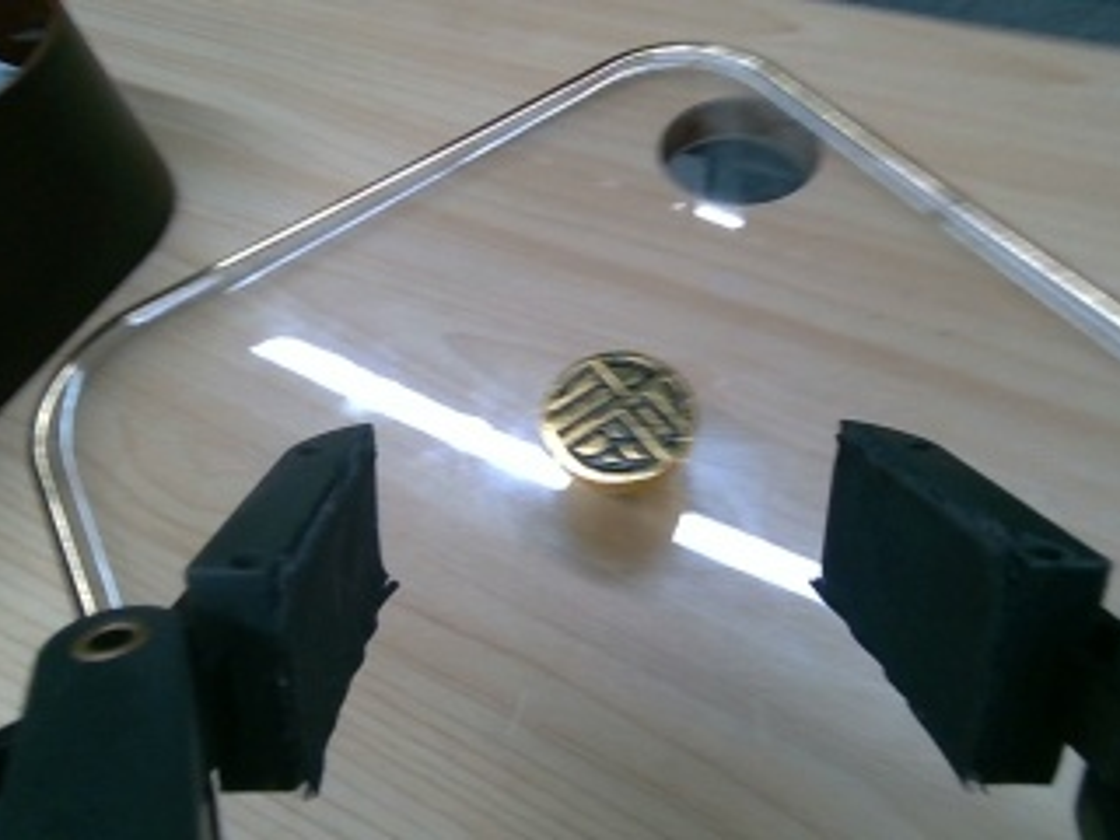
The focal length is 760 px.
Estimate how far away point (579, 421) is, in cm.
16.2
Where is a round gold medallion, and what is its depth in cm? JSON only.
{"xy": [617, 404], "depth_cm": 16.3}
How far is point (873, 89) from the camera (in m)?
0.25
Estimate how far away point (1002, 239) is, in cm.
21.0
